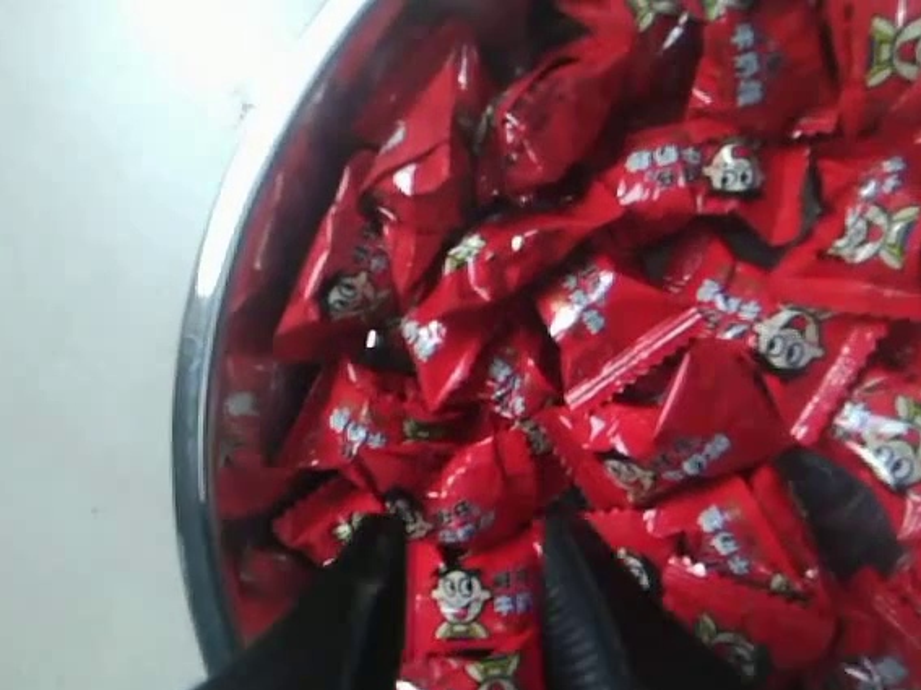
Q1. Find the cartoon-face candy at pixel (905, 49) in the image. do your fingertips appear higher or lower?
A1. lower

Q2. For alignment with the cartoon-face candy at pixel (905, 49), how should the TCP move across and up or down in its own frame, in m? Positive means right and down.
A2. 0.070, -0.073

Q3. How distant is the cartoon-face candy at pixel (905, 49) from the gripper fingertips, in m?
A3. 0.108

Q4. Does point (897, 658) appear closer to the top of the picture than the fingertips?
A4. no

